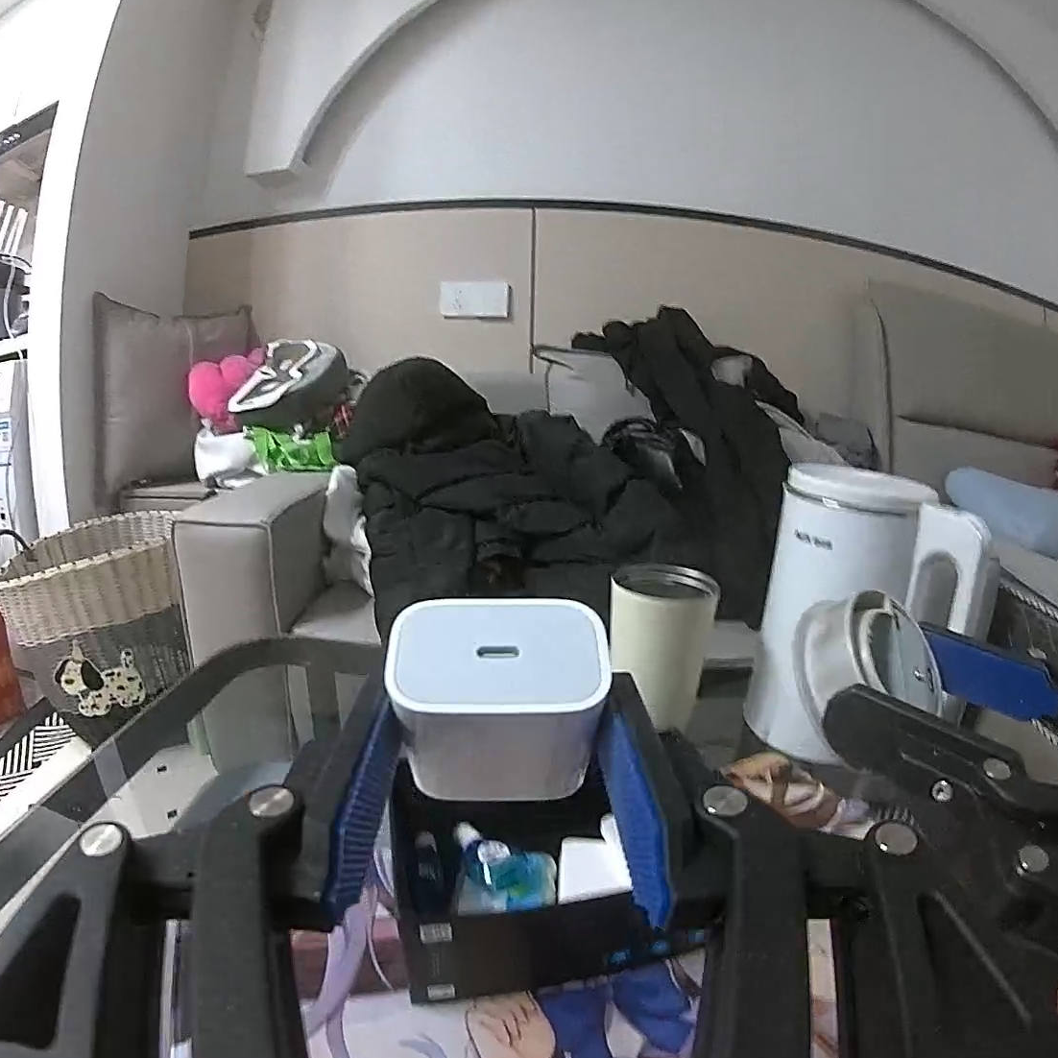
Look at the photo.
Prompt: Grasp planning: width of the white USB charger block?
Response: Probably around 0.040m.

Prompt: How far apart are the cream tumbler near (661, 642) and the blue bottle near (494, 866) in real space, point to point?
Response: I'd say 0.212m.

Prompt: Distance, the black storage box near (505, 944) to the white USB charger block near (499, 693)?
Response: About 0.176m apart.

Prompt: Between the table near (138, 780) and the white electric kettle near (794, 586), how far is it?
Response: I get 0.525m.

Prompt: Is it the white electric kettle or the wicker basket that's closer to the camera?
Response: Closer: the white electric kettle

